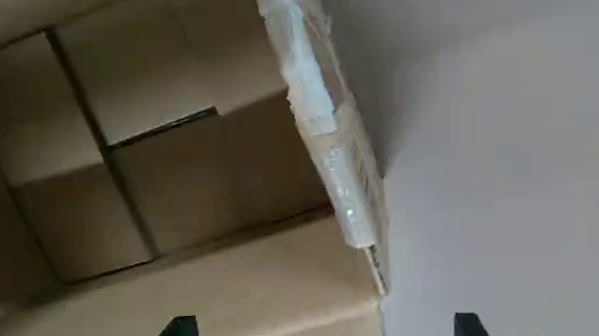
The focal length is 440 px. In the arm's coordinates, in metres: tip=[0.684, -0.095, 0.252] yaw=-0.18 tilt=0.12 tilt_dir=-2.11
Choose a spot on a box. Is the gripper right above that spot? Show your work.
Box: pixel (187, 171)
Where the gripper would land: (356, 166)
Error right in the image ≈ -0.154 m
Error up in the image ≈ -0.005 m
Image right, in the arm's axes = (cos(yaw), sin(yaw)) = (cos(-0.18), sin(-0.18)) = (0.984, -0.179)
Image up, in the arm's axes = (-sin(yaw), cos(yaw)) = (0.179, 0.984)
Move = error right · image right + error up · image up = -0.154 · (0.984, -0.179) + (-0.005) · (0.179, 0.984) = (-0.152, 0.023) m
New position = tip + move = (0.684, -0.095) + (-0.152, 0.023) = (0.532, -0.072) m
Length of the move = √((-0.152)² + 0.023²) = 0.154 m
Lined up (within 0.02 m)? 0.154 ≥ 0.02, so no
